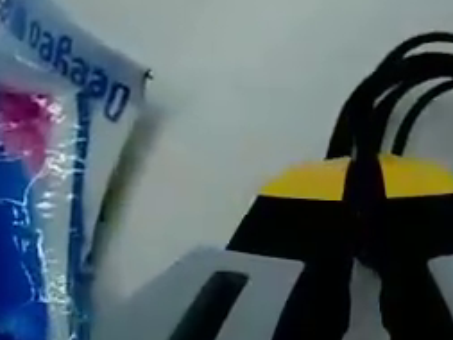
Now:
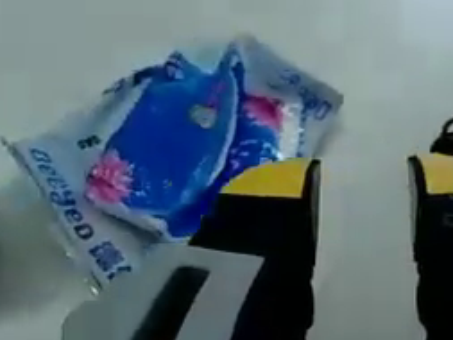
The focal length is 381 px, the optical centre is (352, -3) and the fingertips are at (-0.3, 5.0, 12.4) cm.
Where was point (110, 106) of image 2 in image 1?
out of view
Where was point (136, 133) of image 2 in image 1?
out of view
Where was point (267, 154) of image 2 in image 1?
[19, 221]
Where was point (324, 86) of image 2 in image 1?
[114, 55]
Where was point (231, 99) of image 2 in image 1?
out of view
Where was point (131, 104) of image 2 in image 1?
out of view
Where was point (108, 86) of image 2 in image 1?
out of view
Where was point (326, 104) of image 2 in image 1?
[121, 88]
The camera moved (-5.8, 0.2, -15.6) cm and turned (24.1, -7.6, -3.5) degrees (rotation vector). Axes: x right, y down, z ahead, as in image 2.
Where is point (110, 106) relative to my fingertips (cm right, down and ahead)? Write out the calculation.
In image 1: out of view, so can't triangulate
Estimated depth ≈ 19.8 cm
Right of the camera ≈ -15.4 cm
Down from the camera ≈ 6.9 cm
From the fingertips = (right, down, depth) − fingertips = (-15.4, 6.9, 19.8) − (-0.3, 5.0, 12.4) = (-15.1, 1.9, 7.4) cm
Between the fingers? no
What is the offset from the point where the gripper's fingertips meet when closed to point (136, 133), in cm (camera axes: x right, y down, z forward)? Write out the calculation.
In image 1: out of view, so can't triangulate
Estimated depth ≈ 18.3 cm
Right of the camera ≈ -12.4 cm
Down from the camera ≈ 7.8 cm
From the fingertips = (right, down, depth) − fingertips = (-12.4, 7.8, 18.3) − (-0.3, 5.0, 12.4) = (-12.1, 2.8, 5.9) cm
Between the fingers? no
